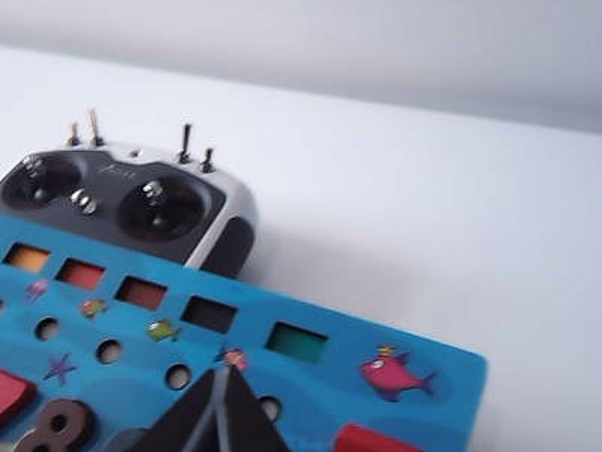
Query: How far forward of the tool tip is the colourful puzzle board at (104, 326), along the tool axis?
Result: approx. 0.172 m
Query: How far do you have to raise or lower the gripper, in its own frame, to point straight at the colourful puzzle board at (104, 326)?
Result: 0.082 m down
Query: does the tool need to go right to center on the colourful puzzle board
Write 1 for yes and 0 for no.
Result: 0
